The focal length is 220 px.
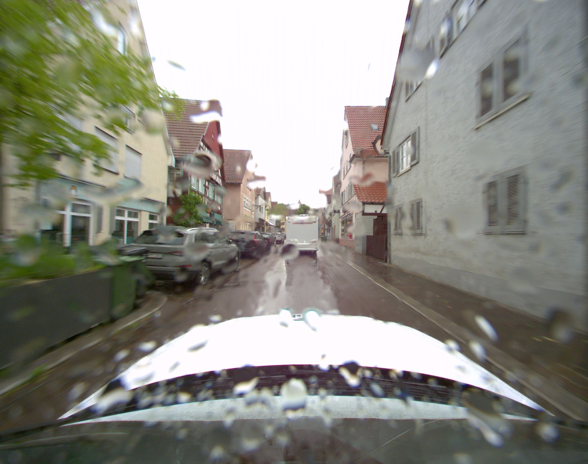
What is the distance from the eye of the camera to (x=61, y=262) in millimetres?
2924

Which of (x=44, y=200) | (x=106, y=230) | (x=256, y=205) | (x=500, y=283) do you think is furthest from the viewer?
(x=256, y=205)

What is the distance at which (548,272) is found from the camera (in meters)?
3.66

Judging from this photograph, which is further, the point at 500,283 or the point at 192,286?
the point at 192,286

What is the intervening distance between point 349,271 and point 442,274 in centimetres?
301

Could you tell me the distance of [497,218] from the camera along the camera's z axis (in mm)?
4625

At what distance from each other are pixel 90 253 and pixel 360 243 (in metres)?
14.5

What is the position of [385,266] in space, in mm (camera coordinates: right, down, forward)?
(3684, 1485, 9275)

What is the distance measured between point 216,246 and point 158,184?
833cm

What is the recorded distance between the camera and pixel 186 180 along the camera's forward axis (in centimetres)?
1435

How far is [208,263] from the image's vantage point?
19.4ft

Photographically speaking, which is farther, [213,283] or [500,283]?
[213,283]

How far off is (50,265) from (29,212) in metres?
5.25

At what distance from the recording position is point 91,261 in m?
3.54

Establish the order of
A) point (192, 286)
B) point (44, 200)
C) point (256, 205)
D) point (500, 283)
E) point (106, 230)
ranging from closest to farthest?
point (500, 283)
point (192, 286)
point (44, 200)
point (106, 230)
point (256, 205)

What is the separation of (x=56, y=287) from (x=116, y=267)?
91 cm

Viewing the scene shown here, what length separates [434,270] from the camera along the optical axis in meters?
6.70

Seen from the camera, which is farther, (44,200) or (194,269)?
(44,200)

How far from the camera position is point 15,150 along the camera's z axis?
2.92m

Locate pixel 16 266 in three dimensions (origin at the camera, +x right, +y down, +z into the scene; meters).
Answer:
(-3.26, 0.40, 2.55)

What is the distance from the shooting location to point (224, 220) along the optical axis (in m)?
22.9

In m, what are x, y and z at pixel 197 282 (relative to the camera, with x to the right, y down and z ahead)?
(-2.53, 1.30, 5.55)

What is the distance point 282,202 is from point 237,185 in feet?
38.6
